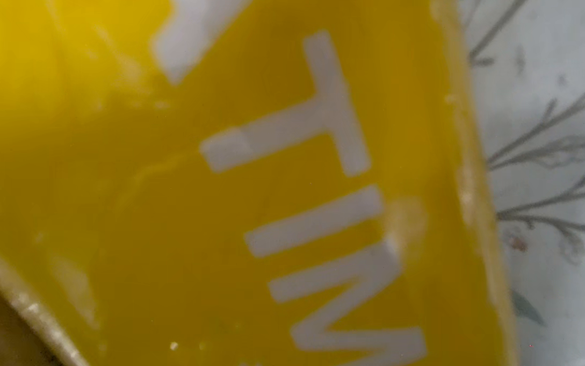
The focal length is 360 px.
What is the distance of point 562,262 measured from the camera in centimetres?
7.0

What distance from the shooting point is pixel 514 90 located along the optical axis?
60 mm

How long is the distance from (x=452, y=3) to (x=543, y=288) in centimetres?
5.9

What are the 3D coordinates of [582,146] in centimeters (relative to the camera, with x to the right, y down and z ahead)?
(5.4, -0.6, 6.1)

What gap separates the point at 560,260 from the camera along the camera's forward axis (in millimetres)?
70

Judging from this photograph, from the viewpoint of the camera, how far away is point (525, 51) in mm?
58

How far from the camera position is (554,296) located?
0.07m

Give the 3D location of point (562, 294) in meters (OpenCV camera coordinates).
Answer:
(0.060, 0.023, 0.072)

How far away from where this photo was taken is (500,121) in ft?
0.20

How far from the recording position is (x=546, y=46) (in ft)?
0.19

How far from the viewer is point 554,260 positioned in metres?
0.07

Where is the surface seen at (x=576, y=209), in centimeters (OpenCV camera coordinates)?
(5.7, 0.5, 6.5)

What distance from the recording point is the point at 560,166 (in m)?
0.06

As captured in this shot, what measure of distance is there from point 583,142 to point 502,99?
1.8 cm
